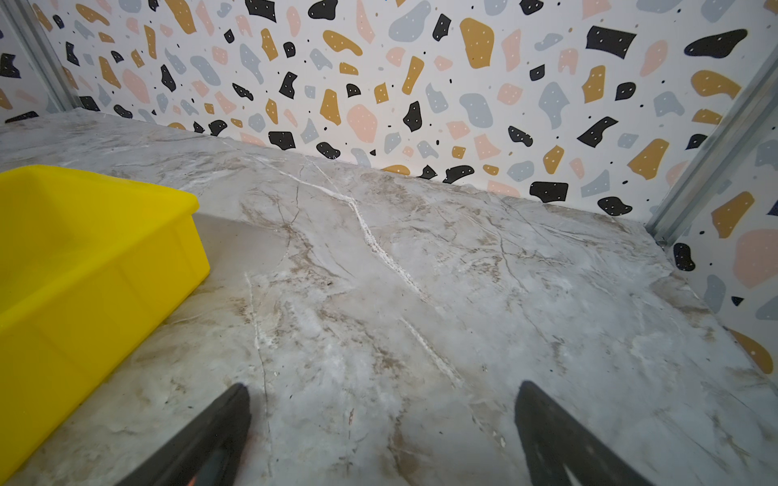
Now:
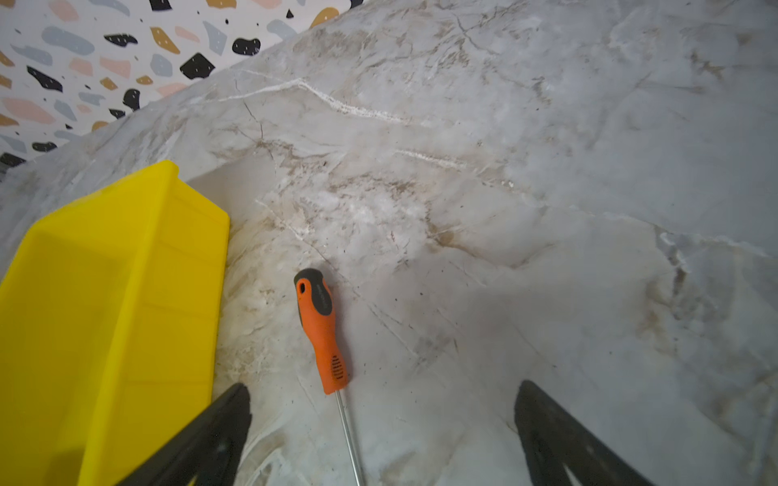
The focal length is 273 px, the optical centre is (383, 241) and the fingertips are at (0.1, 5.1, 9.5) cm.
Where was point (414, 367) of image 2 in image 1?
out of view
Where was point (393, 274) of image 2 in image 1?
[326, 472]
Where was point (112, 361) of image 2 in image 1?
out of view
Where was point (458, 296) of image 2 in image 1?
out of view
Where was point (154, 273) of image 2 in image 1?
[81, 294]
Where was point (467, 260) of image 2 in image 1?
out of view
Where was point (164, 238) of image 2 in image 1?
[125, 262]
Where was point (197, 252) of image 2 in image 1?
[148, 292]
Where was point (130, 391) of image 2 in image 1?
out of view
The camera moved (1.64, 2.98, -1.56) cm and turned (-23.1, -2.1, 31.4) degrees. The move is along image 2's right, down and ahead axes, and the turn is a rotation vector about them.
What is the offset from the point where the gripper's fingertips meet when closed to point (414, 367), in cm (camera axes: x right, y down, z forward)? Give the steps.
Same point in image 1: out of view, so can't triangulate
Estimated depth ≈ 18.0 cm
Right of the camera ≈ 2.0 cm
Down from the camera ≈ 7.8 cm
From the fingertips = (right, down, depth) - fingertips = (2.0, 7.8, 18.0) - (0.1, 5.1, 9.5) = (1.9, 2.7, 8.5) cm
If I closed now, would that point be between the fingertips? no
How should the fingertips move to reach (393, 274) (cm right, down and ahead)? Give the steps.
Same point in image 1: (326, 472)
Lens distortion: small, but non-square pixels can throw off triangulation
Estimated depth ≈ 21.1 cm
Right of the camera ≈ 0.8 cm
Down from the camera ≈ 2.4 cm
From the fingertips = (right, down, depth) - fingertips = (0.8, 2.4, 21.1) - (0.1, 5.1, 9.5) = (0.7, -2.7, 11.6) cm
If I closed now, would that point be between the fingertips? no
